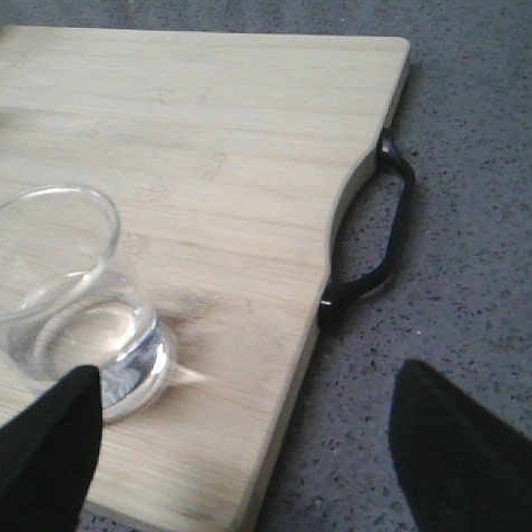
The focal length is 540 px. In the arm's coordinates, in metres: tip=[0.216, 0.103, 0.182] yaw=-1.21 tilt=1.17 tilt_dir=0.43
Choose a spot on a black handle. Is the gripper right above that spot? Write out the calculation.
Black handle: at (341, 295)
Spot straight below the gripper: (297, 517)
Error right in the picture ≈ 0.024 m
Error up in the picture ≈ 0.068 m
Picture right, in the arm's axes = (cos(yaw), sin(yaw)) = (cos(-1.21), sin(-1.21)) = (0.353, -0.936)
Picture up, in the arm's axes = (-sin(yaw), cos(yaw)) = (0.936, 0.353)
Move = error right × picture right + error up × picture up = 0.024 × (0.353, -0.936) + 0.068 × (0.936, 0.353) = (0.072, 0.002) m
Target = tip + move = (0.216, 0.103) + (0.072, 0.002) = (0.288, 0.105) m
Distance to move = √(0.072² + 0.002²) = 0.072 m
Lined up (within 0.02 m)? 0.072 ≥ 0.02, so no
